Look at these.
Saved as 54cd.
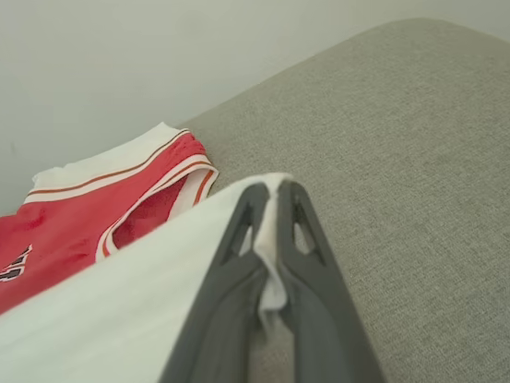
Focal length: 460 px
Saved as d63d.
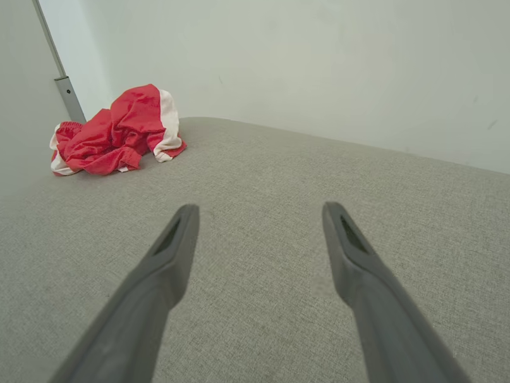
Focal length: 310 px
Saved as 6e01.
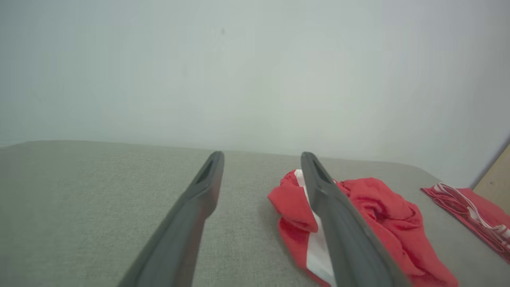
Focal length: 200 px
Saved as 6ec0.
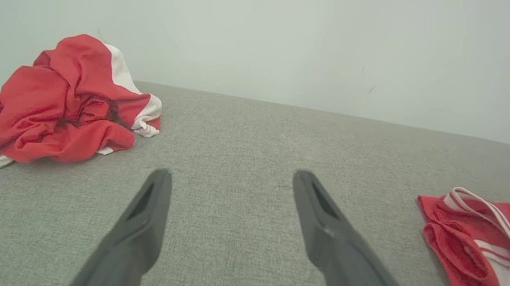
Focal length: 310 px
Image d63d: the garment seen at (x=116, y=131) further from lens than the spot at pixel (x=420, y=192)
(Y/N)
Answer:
Y
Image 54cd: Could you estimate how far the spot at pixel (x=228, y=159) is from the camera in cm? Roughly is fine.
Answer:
36
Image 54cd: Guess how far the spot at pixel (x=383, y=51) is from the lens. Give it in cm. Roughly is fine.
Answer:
41
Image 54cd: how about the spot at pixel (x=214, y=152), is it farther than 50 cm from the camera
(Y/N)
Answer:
N
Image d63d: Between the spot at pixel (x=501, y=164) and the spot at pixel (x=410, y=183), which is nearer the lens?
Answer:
spot at pixel (x=410, y=183)
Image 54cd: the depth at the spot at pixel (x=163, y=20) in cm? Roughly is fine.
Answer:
56
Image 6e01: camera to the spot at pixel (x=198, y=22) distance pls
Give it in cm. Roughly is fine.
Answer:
45
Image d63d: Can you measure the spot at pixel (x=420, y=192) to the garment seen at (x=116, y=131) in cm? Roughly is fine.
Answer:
40
